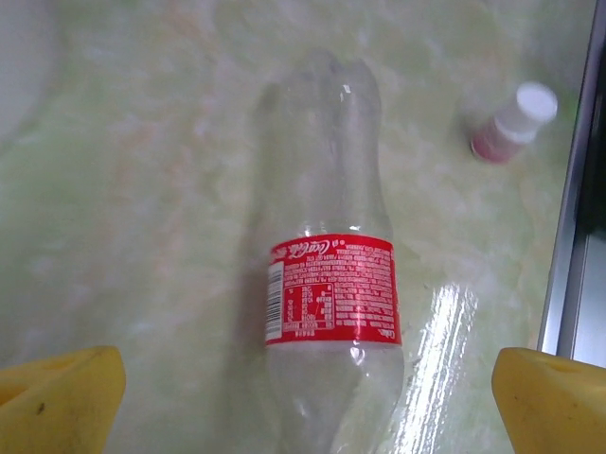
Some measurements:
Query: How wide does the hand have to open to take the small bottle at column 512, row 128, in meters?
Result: I'd put it at 0.029 m.
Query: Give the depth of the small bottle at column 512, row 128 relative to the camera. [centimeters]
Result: About 22.6 cm from the camera.
